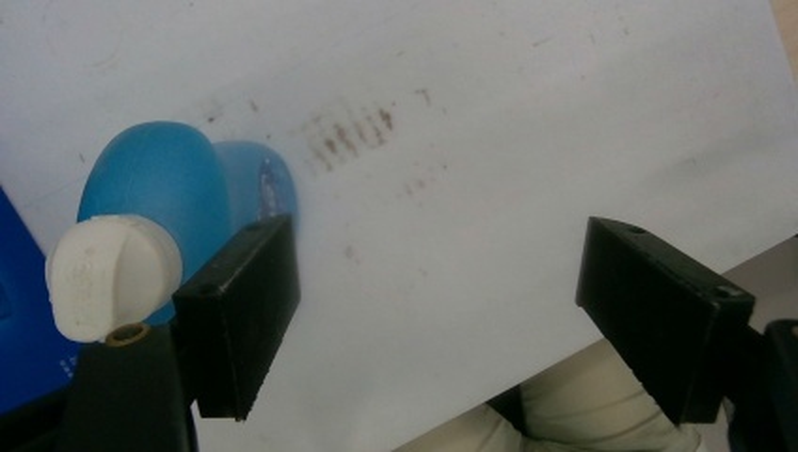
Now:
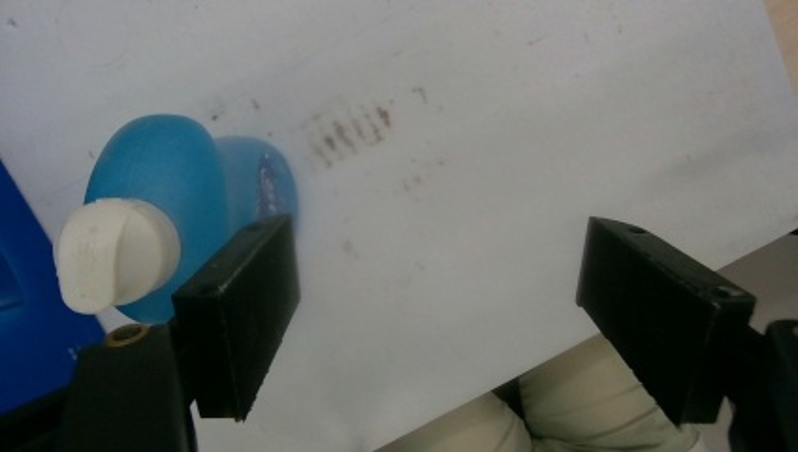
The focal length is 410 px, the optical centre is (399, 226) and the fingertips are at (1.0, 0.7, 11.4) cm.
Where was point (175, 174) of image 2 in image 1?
[175, 186]
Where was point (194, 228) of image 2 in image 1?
[195, 241]
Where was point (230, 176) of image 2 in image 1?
[232, 185]
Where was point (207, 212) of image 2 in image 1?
[208, 224]
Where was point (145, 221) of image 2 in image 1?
[145, 239]
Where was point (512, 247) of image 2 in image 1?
[514, 251]
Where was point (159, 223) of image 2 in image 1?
[159, 240]
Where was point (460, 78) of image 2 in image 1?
[464, 79]
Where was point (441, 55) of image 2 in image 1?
[445, 56]
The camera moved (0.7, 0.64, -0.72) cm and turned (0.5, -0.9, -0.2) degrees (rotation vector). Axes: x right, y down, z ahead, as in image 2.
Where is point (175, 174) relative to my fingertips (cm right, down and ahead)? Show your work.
Same point in image 1: (175, 186)
Lens distortion: small
With the camera's turn undone = (175, 186) rotated by (-0.5, 0.9, 0.2) degrees = (184, 189)
Disparity in y = 189 - 174 = 15 px
Pixels from centre = 189 - 226 = -37 px
Depth = (focal length * move down - pixels from centre * move ahead) / disparity = (410 * 0.64 - (-37) * (-0.72)) / 15 = (262.4 - 26.64) / 15 = 235.76 / 15 = 15.7 cm
Right of the camera = (x - centre x) * depth / focal length = (175 - 399) * 15.7 / 410 = -8.6 cm
Down from the camera = (y - centre y) * depth / focal length = (174 - 226) * 15.7 / 410 = -2.0 cm
From the fingertips = (right, down, depth) - fingertips = (-8.6, -2.0, 15.7) - (1.0, 0.7, 11.4) = (-9.6, -2.7, 4.3) cm
Would the fingertips close on that exact spot? no
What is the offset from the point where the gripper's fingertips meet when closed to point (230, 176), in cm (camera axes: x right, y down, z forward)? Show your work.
Same point in image 1: (232, 185)
Lens distortion: small, but there's too little parallax to triangulate reliably
Depth ≈ 17.8 cm
Right of the camera = (x - centre x) * depth / focal length = (230 - 399) * 17.8 / 410 = -7.3 cm
Down from the camera = (y - centre y) * depth / focal length = (176 - 226) * 17.8 / 410 = -2.2 cm
From the fingertips = (right, down, depth) - fingertips = (-7.3, -2.2, 17.8) - (1.0, 0.7, 11.4) = (-8.3, -2.9, 6.4) cm
Would the fingertips close on that exact spot? no
